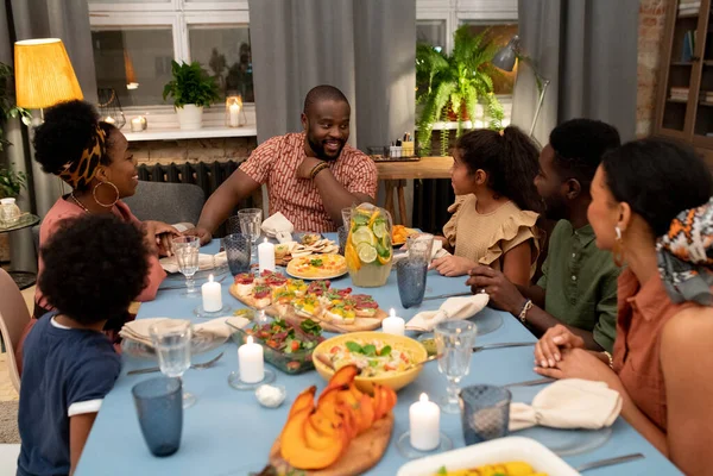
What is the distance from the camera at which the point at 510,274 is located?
2.22m

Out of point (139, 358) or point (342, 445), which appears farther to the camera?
point (139, 358)

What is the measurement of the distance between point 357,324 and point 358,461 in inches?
24.4

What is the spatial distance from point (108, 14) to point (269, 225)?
240 cm

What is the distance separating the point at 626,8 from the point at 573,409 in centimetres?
371

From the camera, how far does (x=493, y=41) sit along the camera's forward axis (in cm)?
445

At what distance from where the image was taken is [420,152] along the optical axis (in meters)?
4.39

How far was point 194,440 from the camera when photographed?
1183 mm

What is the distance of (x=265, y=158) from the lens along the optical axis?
3.18 metres

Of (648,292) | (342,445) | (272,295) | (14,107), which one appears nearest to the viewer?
(342,445)

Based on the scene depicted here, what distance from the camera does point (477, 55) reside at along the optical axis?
14.0 ft

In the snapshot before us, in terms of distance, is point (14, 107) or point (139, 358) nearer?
point (139, 358)

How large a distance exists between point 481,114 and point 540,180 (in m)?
2.60

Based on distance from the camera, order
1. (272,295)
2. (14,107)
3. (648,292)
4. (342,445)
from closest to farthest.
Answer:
(342,445), (648,292), (272,295), (14,107)

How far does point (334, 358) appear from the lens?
1.39 metres

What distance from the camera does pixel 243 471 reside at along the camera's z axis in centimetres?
108

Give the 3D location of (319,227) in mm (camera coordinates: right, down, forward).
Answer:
(-176, -48, 3137)

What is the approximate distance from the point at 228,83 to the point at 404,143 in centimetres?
129

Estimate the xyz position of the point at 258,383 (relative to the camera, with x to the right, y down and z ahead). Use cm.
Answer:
(-20, 30, 139)

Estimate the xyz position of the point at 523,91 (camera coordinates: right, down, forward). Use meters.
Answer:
(1.07, -0.94, 4.26)

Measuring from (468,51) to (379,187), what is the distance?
1027 mm

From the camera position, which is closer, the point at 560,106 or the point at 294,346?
the point at 294,346

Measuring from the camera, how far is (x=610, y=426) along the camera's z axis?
120 cm
